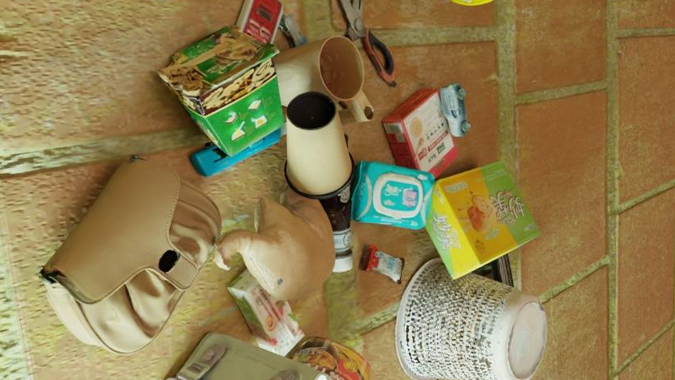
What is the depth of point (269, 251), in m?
0.888
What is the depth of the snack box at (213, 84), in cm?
86.5
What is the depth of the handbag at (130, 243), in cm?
79.7
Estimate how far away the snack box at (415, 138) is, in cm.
121.0
